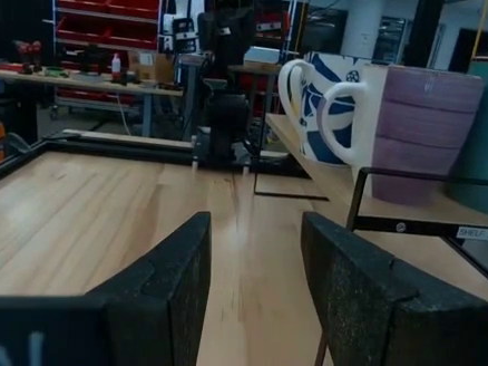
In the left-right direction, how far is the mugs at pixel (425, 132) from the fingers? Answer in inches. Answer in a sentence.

To line the gripper up with the mugs at pixel (425, 132), it needs to move 5 inches to the right.

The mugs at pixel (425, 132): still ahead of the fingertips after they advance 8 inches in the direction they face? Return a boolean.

false

